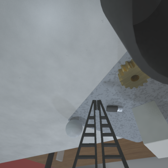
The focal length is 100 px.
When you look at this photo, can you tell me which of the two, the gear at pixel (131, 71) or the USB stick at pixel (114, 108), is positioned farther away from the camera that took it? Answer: the USB stick
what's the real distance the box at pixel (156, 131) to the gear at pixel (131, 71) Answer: approx. 11.9 centimetres
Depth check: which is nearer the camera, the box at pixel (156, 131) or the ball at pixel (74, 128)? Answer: the box
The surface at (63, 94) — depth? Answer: approx. 21.3 centimetres
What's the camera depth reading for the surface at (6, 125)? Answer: approx. 31.7 centimetres
